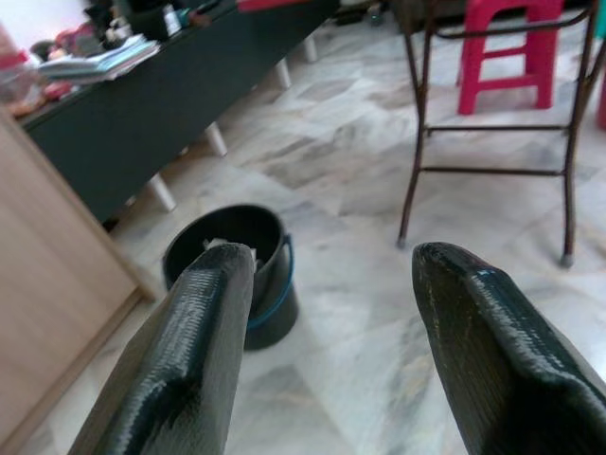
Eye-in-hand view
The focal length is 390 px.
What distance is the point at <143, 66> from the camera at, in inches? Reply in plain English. It's roughly 47.2 inches from the lens.
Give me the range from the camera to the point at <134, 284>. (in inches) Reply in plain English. 43.3 inches from the camera.
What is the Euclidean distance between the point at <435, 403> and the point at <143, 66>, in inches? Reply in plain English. I'd say 48.6 inches.
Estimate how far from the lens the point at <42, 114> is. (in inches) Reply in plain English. 38.3 inches, roughly.
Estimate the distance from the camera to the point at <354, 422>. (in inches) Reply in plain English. I'd say 31.2 inches.
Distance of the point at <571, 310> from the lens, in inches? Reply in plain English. Somewhere near 33.5 inches.
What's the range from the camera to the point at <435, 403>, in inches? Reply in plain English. Looks like 30.9 inches.
